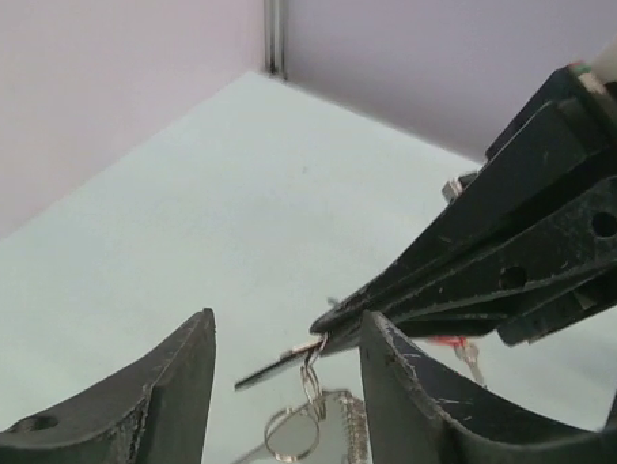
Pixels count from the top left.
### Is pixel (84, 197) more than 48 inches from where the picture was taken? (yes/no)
No

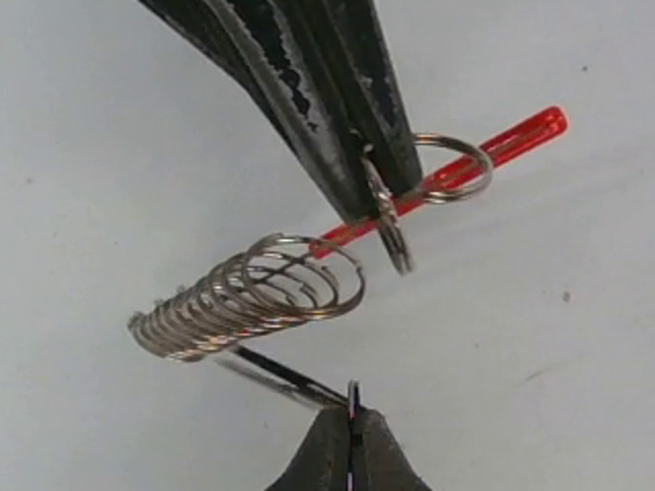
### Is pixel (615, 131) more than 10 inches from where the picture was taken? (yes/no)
Yes

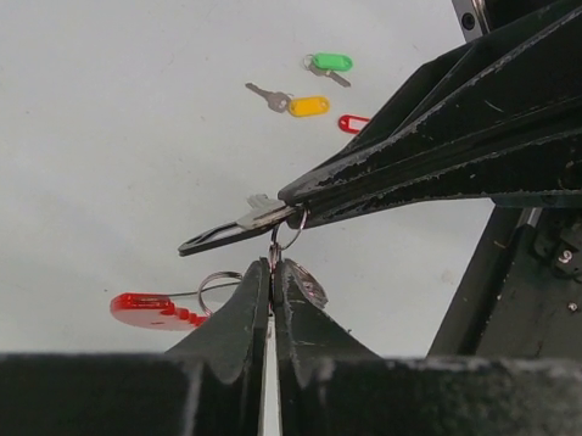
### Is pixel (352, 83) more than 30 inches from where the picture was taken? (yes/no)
No

